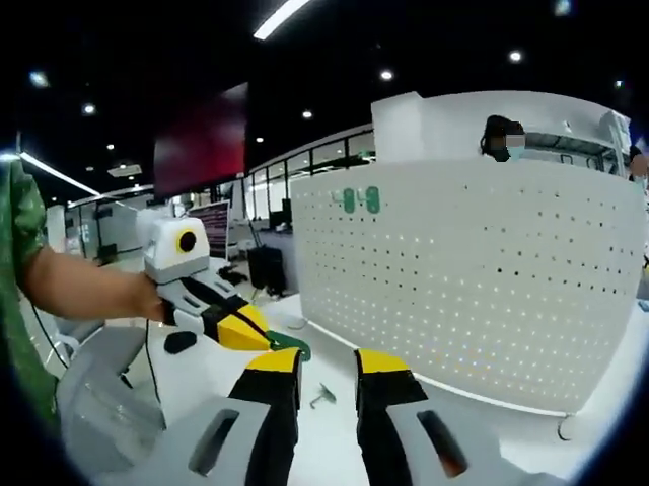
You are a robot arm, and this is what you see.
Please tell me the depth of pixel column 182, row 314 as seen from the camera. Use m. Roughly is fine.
0.16
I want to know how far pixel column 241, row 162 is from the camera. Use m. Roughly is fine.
0.59
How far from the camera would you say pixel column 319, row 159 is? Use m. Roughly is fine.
4.40
